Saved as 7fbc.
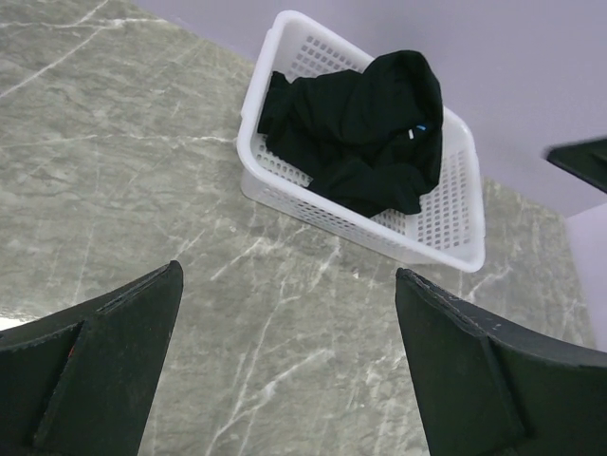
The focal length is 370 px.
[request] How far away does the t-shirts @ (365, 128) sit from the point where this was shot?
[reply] 0.465m
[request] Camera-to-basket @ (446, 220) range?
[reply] 0.539m
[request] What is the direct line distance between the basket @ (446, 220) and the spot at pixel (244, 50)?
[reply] 0.385m
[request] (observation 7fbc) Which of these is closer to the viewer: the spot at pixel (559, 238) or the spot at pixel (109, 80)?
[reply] the spot at pixel (109, 80)
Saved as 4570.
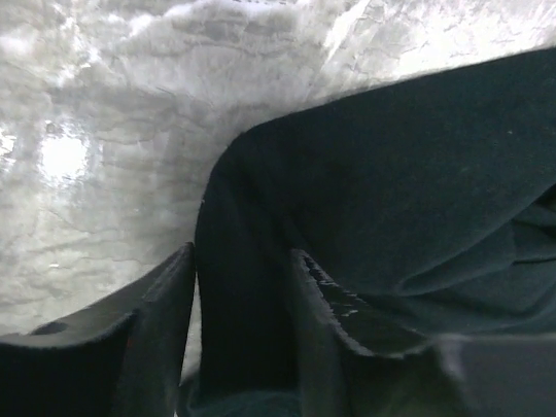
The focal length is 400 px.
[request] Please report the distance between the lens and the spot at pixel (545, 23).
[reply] 0.159m
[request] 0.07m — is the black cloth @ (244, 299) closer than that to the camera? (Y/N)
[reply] N
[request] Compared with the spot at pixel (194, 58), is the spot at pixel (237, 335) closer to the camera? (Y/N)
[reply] N
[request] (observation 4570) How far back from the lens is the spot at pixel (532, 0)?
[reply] 0.153m
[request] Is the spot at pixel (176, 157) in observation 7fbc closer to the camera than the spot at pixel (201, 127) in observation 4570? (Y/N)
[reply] N
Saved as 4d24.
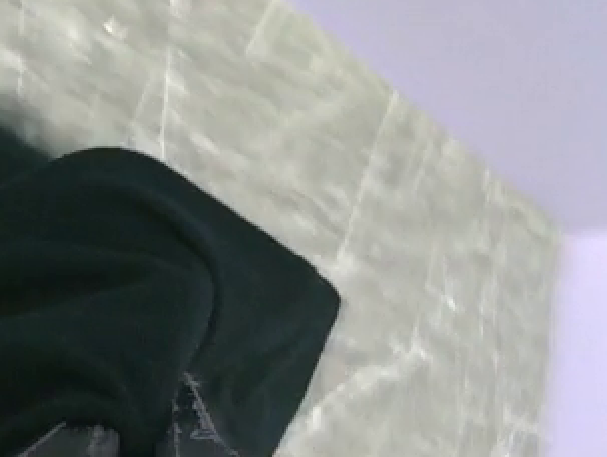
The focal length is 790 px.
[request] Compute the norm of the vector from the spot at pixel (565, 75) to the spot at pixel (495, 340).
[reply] 0.258m
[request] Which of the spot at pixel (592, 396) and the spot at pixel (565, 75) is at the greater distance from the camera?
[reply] the spot at pixel (592, 396)
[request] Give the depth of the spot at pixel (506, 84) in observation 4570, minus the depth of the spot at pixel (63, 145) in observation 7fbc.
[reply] -0.214m
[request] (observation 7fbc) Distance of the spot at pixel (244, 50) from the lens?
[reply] 0.538m
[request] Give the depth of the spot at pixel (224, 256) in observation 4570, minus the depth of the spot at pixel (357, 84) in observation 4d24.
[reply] -0.472m
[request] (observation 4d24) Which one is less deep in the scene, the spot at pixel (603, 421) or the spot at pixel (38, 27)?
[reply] the spot at pixel (38, 27)
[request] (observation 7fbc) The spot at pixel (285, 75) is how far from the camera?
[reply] 0.527m
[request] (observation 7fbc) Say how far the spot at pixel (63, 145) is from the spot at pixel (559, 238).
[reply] 0.946m
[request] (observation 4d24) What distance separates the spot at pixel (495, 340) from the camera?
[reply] 0.762m
